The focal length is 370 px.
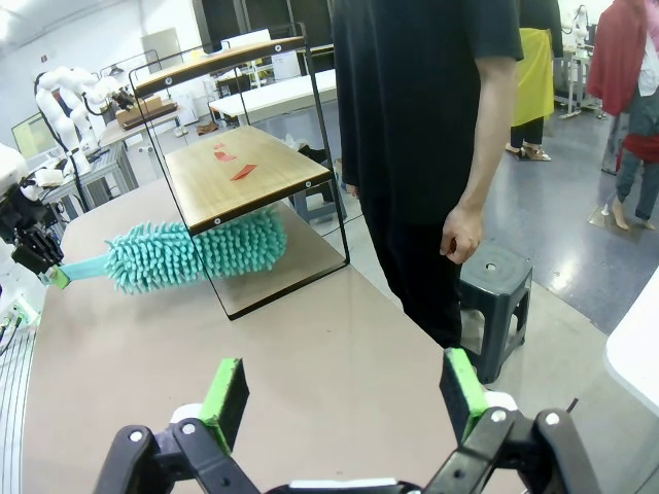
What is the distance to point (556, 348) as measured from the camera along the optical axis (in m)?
1.227

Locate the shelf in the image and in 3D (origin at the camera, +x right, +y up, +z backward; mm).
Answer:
(257, 179), at (-101, 110, -512)

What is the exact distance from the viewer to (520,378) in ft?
3.860

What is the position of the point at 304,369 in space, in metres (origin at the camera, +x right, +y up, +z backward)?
(-0.031, -0.137, -0.436)

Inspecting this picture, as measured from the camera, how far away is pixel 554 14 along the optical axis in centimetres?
195.0

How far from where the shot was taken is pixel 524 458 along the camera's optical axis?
0.269 ft

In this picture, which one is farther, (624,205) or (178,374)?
(624,205)

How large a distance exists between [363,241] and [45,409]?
1.941 metres

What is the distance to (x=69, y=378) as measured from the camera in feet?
1.532

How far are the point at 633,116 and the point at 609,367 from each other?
1.853 meters

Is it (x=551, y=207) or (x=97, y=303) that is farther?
(x=551, y=207)

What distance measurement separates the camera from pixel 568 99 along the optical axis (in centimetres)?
312.7

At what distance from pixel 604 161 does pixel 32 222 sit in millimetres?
3147

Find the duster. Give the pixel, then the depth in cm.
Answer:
(165, 257), 51.5 cm

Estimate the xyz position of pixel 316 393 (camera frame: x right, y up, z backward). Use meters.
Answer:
(-0.015, -0.156, -0.405)

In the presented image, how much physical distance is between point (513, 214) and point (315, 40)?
6.716m

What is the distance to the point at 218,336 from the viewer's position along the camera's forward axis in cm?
50.4

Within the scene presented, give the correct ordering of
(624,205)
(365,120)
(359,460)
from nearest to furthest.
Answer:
1. (359,460)
2. (365,120)
3. (624,205)

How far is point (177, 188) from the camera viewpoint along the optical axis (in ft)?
1.792

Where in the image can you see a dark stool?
(496,278)
